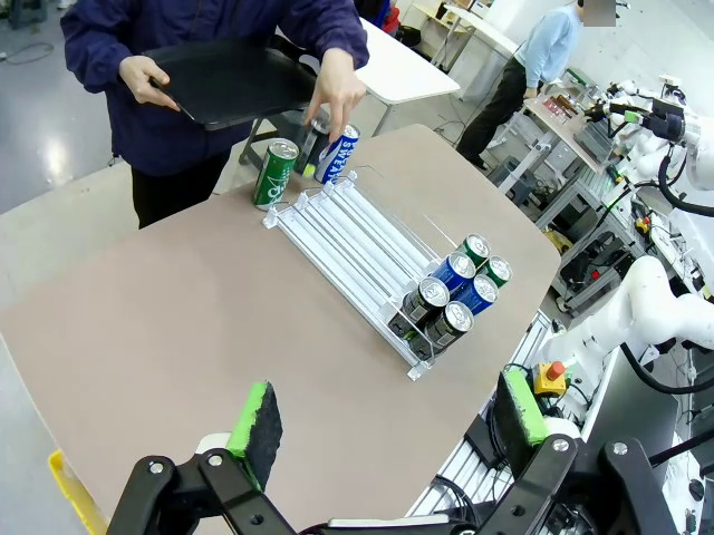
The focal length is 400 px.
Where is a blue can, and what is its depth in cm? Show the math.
Pixel: (457, 270)
Endpoints: (444, 260), (465, 281)
Apparent span = sqrt((465 - 444)^2 + (281 - 260)^2) = 30 px
Physical span ≈ 4.8 cm
Distance from the camera = focal length * physical span / apparent span = 400 * 4.8 / 30 = 64.0 cm
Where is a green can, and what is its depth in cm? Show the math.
Pixel: (281, 155)
Endpoints: (261, 169), (288, 179)
Apparent span = sqrt((288 - 261)^2 + (179 - 169)^2) = 29 px
Physical span ≈ 4.9 cm
Distance from the camera = focal length * physical span / apparent span = 400 * 4.9 / 29 = 67.6 cm
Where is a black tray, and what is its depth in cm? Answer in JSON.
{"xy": [227, 83], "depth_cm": 60.2}
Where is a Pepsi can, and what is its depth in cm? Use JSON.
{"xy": [336, 156], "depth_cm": 76.3}
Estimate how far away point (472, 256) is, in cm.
66.9
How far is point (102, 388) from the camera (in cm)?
43.7
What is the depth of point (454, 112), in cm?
377.7
